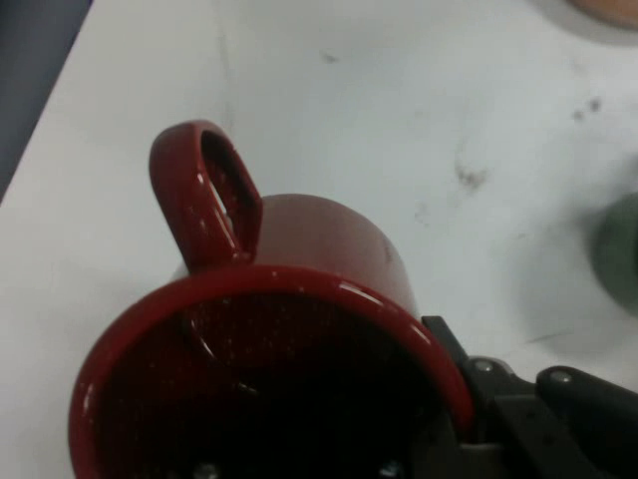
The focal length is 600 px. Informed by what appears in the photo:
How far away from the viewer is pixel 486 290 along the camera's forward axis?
365 mm

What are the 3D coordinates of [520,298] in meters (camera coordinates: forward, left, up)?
(0.363, -0.121, -0.036)

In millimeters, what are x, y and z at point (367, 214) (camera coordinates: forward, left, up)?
(374, -30, 15)

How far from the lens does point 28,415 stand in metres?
0.384

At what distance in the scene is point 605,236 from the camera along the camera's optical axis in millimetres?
361

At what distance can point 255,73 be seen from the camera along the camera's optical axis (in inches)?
15.17

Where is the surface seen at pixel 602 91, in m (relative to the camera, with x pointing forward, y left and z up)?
(0.367, -0.170, 0.089)

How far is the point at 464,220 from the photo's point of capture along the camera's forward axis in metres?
0.369

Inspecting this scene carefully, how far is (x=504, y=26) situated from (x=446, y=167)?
94 mm

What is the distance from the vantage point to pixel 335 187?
377mm

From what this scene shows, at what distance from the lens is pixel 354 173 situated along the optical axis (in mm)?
376

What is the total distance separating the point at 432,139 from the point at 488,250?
0.077 m

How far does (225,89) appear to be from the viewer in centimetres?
38.6

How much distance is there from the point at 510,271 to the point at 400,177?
0.088 meters

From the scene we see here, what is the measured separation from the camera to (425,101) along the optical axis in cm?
37.5

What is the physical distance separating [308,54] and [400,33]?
5.9cm

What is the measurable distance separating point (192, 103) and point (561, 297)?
0.257 m

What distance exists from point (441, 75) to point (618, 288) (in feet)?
0.545
